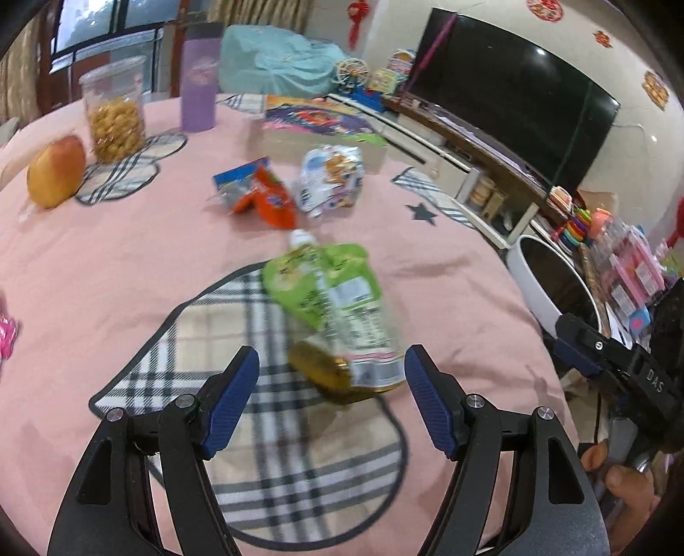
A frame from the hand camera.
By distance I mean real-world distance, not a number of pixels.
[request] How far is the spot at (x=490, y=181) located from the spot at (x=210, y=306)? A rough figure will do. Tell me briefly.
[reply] The distance is about 57 in.
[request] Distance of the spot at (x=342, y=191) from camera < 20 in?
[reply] Yep
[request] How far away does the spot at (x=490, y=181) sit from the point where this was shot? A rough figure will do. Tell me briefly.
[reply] It's roughly 44 in from the lens.
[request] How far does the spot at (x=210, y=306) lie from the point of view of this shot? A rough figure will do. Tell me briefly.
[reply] 7 in, roughly.
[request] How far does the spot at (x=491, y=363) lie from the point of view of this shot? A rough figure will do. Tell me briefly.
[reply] It's 7 in away.
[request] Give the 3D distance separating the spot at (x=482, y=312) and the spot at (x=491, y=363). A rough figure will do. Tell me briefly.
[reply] That's roughly 2 in.
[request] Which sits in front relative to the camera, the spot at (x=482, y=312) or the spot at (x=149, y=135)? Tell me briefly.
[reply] Pretty sure it's the spot at (x=482, y=312).
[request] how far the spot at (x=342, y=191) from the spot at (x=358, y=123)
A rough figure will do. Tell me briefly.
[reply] It comes to 9 in.
